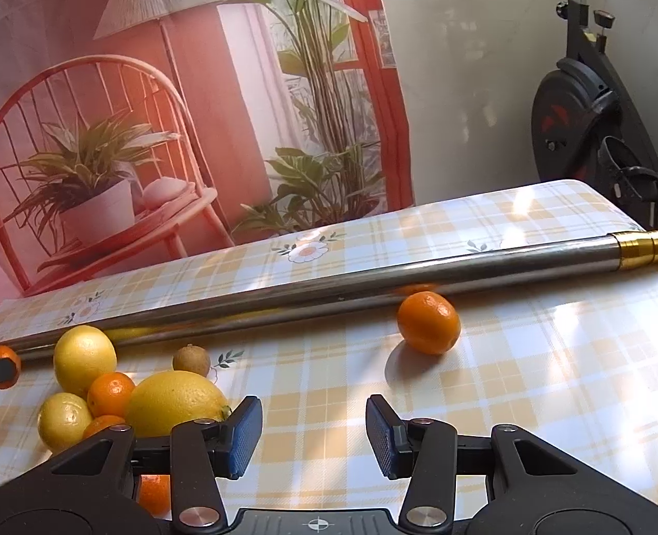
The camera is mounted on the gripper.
* **pixel [390, 296] depth estimate (mm):** 264
* **closer: pixel [548, 55] or pixel [173, 460]:** pixel [173, 460]
* **estimated depth of pixel [113, 201] (mm):** 608
* **camera-to-pixel [167, 459] distance (mm):** 79
* **measured depth of pixel [70, 422] (mm):** 199
